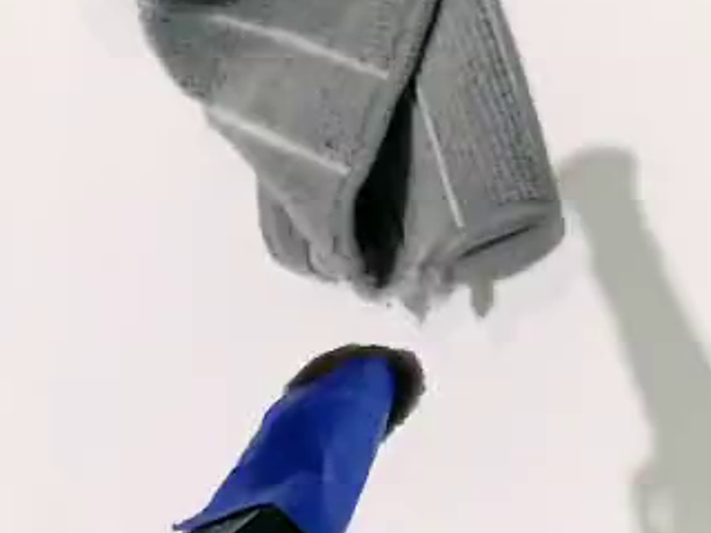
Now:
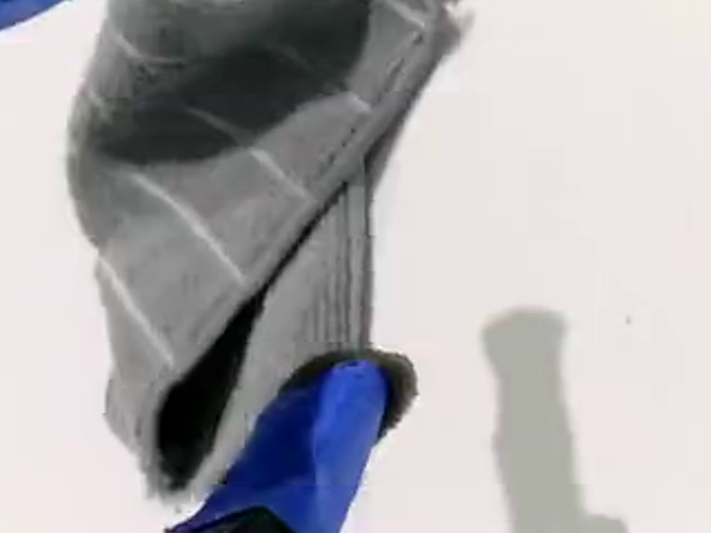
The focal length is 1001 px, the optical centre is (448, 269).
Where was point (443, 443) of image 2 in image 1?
[640, 146]
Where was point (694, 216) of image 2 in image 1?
out of view
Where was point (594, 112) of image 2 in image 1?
out of view
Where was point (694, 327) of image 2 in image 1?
out of view
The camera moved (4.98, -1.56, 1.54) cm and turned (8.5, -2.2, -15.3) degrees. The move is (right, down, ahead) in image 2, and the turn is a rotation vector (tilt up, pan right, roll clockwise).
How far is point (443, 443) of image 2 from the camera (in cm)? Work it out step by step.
In image 1: (640, 146)
Lens distortion: small
Corrected for the turn = (640, 146) rotated by (-8.5, 2.2, 15.3) degrees = (685, 353)
Parallax in x = 685 - 443 = 242 px
Pixels from centre = 685 - 448 = 237 px
Depth = (focal length * move right - pixels from centre * move ahead) / parallax = (1001 * 4.98 - 237 * 1.54) / 242 = (4984.98 - 364.98) / 242 = 4620 / 242 = 19.1 cm
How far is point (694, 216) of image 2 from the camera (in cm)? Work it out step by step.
In image 1: out of view, so can't triangulate
Depth ~ 16.8 cm
